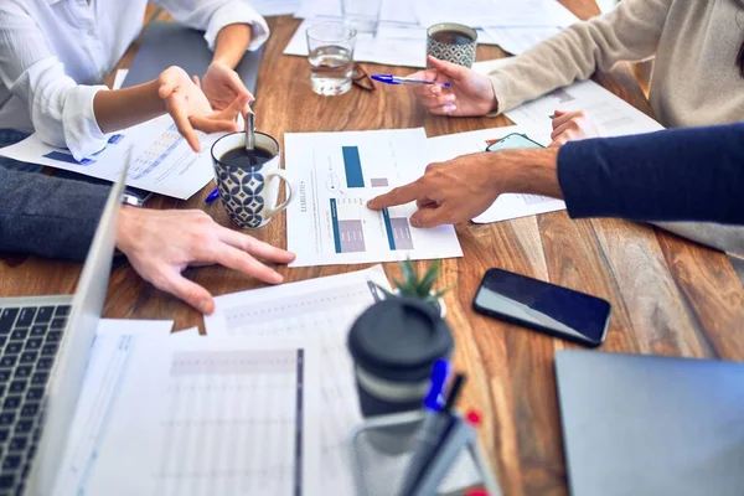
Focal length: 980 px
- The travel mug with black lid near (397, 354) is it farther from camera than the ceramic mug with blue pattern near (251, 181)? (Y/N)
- N
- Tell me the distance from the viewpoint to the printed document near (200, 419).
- 891mm
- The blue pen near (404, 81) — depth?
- 1327mm
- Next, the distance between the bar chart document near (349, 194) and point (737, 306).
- 444mm
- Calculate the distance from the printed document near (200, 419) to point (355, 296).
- 208mm
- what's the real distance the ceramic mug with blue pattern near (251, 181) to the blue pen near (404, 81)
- 369mm
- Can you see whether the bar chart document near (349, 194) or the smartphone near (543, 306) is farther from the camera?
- The bar chart document
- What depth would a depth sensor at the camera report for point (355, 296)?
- 1005mm
